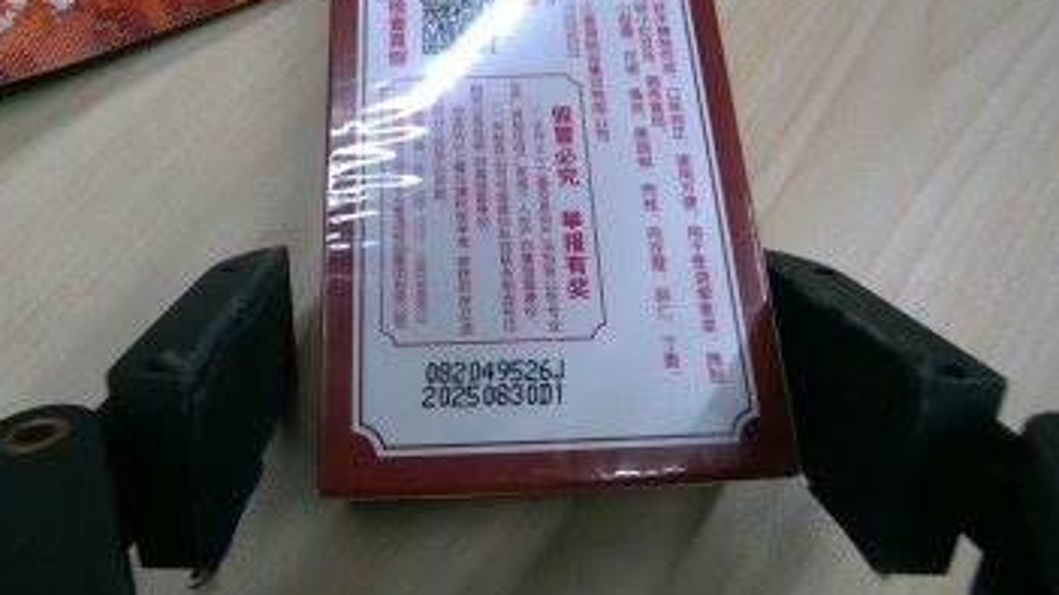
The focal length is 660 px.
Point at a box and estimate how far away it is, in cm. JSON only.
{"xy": [553, 351], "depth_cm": 8.3}
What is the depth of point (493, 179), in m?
0.09
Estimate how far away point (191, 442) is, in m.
0.06
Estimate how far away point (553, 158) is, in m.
0.09
